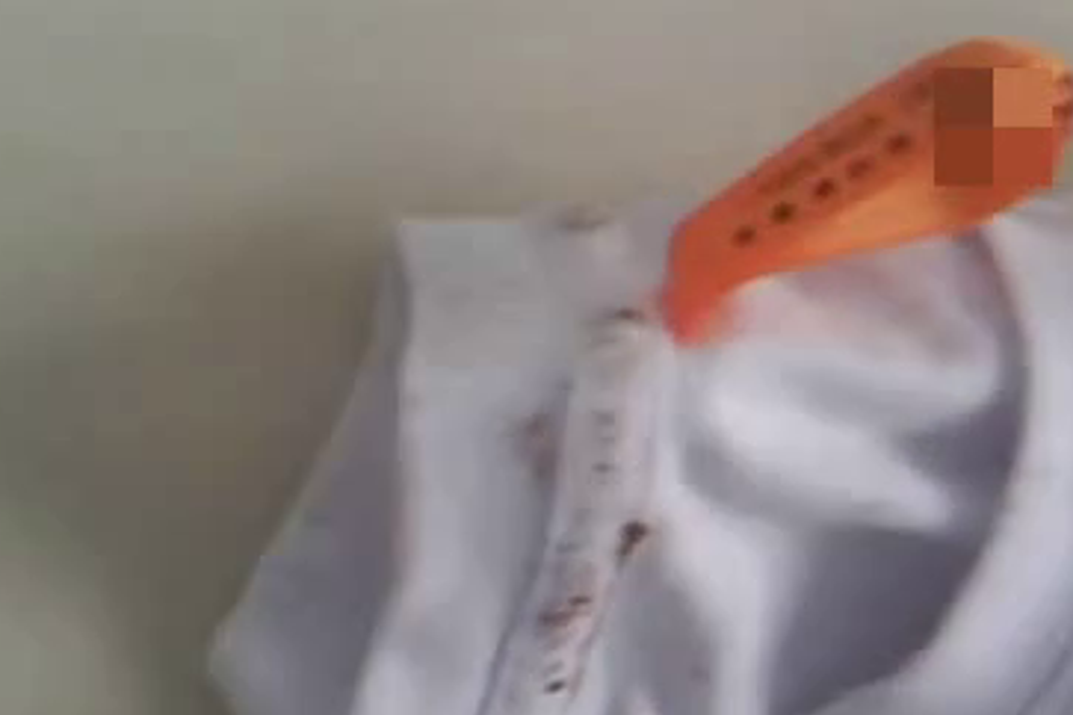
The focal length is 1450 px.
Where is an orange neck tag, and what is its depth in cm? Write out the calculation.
Position in the image: (882, 175)
Edge pixels: (829, 117), (893, 244)
Size in the image = √((893 - 829)² + (244 - 117)²) = 142 px
Physical size ≈ 1.5 cm
Depth = focal length · physical size / size in the image = 1450 · 1.5 / 142 = 15.3 cm
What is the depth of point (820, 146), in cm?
15.3
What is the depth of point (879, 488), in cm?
15.9
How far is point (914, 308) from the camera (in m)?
0.160
